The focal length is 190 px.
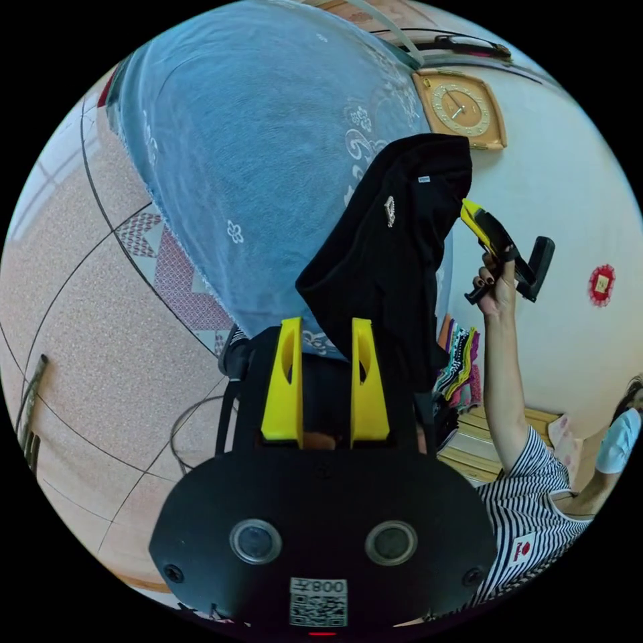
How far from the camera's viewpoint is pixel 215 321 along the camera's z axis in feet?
3.161

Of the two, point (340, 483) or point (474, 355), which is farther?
point (474, 355)

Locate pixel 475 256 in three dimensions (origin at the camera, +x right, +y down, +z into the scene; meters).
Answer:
(1.269, -0.589, 1.214)

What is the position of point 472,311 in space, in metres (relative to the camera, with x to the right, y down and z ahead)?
(1.528, -0.158, 1.593)

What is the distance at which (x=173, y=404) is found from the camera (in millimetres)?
838

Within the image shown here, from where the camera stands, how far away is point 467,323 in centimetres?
174.9

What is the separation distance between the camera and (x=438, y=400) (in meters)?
1.879

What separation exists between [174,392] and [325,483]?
1.217m

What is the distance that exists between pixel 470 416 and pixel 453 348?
1727 mm

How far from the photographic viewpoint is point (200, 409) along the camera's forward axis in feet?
3.222

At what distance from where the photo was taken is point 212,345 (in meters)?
0.987

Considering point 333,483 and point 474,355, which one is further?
point 474,355

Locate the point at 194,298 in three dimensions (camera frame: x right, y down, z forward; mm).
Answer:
(-679, -149, 836)

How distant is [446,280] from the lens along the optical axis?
51.58 inches

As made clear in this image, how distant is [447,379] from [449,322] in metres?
0.562

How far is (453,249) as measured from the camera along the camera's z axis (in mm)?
1316

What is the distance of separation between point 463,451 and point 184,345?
3.474 m

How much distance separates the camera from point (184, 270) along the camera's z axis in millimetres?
751

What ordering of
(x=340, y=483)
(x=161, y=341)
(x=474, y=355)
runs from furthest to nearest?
(x=474, y=355) > (x=161, y=341) > (x=340, y=483)

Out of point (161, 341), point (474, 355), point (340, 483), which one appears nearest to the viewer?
point (340, 483)

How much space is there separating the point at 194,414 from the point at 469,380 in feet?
6.823

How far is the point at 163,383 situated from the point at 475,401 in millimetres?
2877
